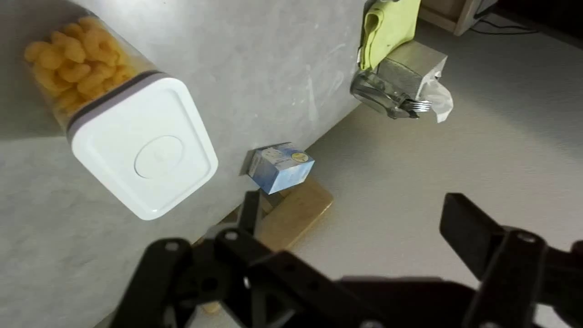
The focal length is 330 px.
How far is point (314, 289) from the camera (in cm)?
8.3
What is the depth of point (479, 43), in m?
1.147
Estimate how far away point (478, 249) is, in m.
0.130
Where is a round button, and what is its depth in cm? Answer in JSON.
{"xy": [158, 157], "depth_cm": 32.0}
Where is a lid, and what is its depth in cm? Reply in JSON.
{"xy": [140, 141], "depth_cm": 29.5}
